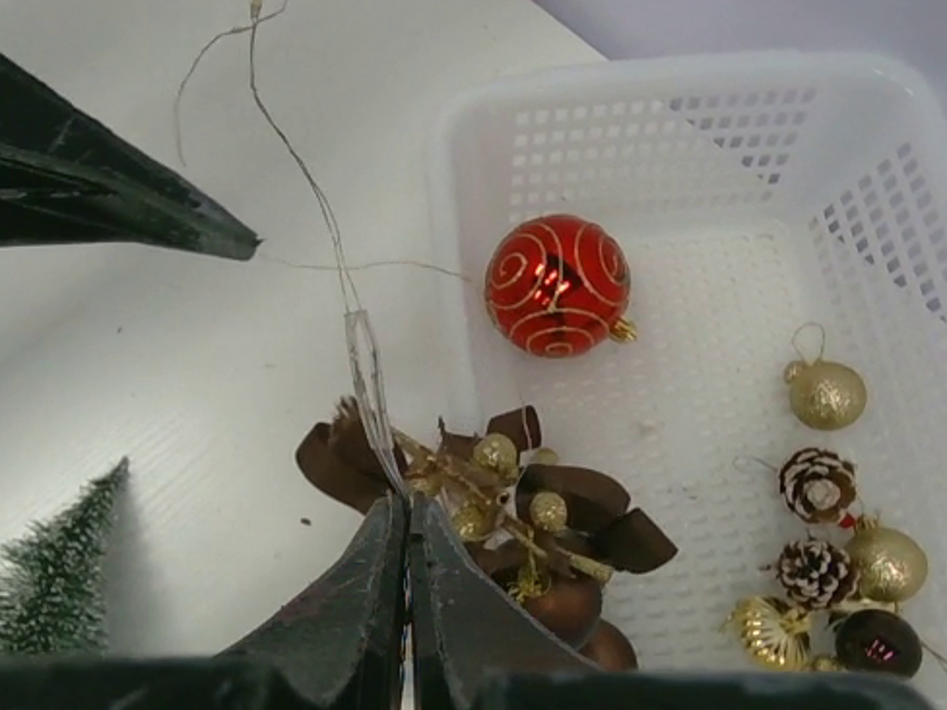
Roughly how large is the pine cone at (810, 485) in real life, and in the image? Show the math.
Real size ≈ 3.7 cm
Endpoints: (781, 485), (856, 485)
Size in pixels = 856 - 781 = 75 px
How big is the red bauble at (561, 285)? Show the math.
Real size ≈ 7.5 cm
Endpoints: (485, 291), (628, 281)
Size in pixels = √((628 - 485)² + (291 - 281)²) = 143 px
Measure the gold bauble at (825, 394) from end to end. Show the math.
Real size ≈ 3.7 cm
Endpoints: (825, 361), (825, 429)
Size in pixels = 429 - 361 = 68 px
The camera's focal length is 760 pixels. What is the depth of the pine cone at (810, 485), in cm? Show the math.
Distance = focal length · real size / size in pixels = 760 · 3.7 / 75 = 37.5 cm
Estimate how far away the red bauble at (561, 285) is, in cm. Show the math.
Distance = focal length · real size / size in pixels = 760 · 7.5 / 143 = 39.9 cm
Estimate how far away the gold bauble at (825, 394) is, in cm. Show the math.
Distance = focal length · real size / size in pixels = 760 · 3.7 / 68 = 41.4 cm
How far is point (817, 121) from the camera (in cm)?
42.1
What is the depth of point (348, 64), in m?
0.528
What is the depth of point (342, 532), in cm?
42.2
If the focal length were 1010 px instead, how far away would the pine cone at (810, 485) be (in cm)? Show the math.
Distance = focal length · real size / size in pixels = 1010 · 3.7 / 75 = 49.8 cm
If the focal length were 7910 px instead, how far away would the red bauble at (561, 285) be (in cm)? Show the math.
Distance = focal length · real size / size in pixels = 7910 · 7.5 / 143 = 414.9 cm
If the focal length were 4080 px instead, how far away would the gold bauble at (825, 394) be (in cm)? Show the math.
Distance = focal length · real size / size in pixels = 4080 · 3.7 / 68 = 222.0 cm
